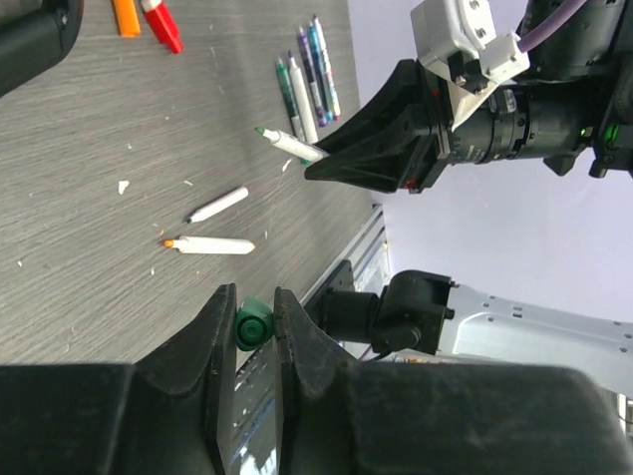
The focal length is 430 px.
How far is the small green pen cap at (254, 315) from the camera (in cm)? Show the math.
True size ≈ 1.6 cm
Endpoints: (254, 296), (254, 349)
Apparent size = 349 - 296 = 53 px
Depth = focal length × true size / apparent size = 430 × 1.6 / 53 = 13.0 cm
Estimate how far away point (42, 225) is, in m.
0.233
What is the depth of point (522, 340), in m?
0.416
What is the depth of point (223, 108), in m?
0.374
